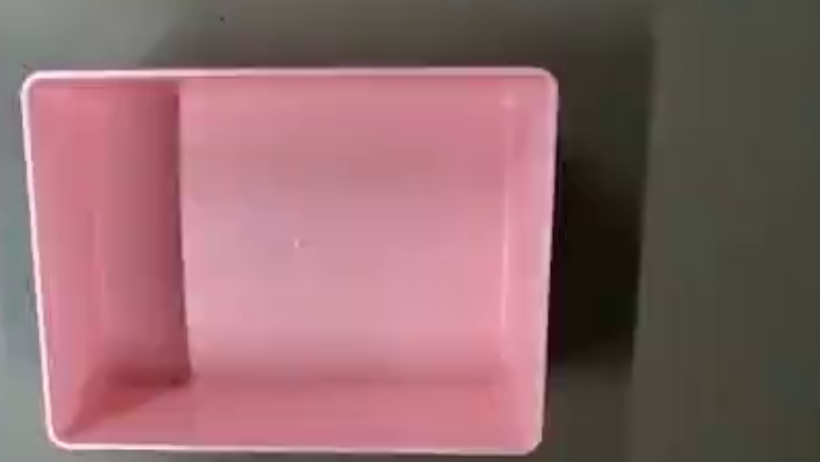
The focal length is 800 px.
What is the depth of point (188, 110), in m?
0.573
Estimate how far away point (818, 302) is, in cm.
58.2
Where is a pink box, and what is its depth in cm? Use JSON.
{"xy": [291, 260], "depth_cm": 58.9}
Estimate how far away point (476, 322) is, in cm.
59.4
